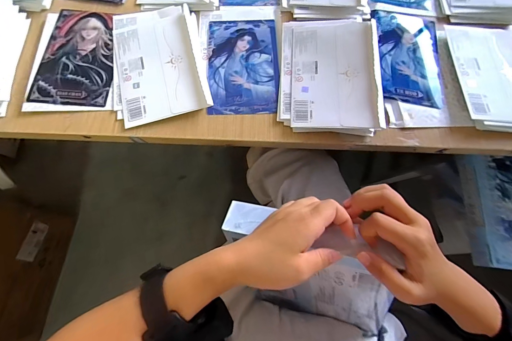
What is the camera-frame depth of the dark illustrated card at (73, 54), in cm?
43.1
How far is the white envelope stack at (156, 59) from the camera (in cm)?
42.6
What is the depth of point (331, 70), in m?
0.399
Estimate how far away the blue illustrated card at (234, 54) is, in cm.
44.3
